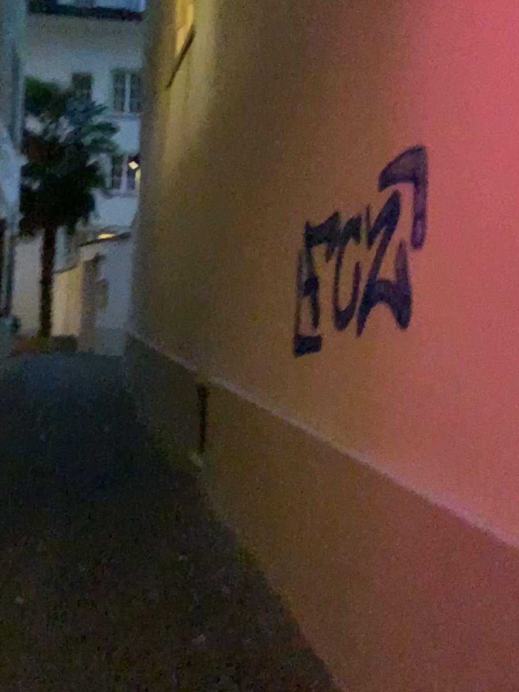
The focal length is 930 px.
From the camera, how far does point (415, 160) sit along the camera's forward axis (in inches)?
110

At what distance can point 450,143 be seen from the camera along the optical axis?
101 inches

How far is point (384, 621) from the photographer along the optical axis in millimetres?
2835

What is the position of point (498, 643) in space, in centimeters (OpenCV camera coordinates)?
(53, 66, 211)

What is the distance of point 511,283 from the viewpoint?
2182mm

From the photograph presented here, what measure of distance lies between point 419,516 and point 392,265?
31.4 inches

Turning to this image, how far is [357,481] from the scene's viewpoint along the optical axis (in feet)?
10.1

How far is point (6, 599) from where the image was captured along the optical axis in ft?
13.0

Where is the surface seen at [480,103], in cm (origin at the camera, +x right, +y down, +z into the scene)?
(56, -62, 236)

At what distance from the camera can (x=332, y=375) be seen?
3521 mm

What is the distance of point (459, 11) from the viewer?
252cm

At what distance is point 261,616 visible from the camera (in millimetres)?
3836

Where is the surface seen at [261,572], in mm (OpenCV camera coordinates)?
(8, 1040, 4315)

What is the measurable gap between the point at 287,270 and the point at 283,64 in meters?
1.04
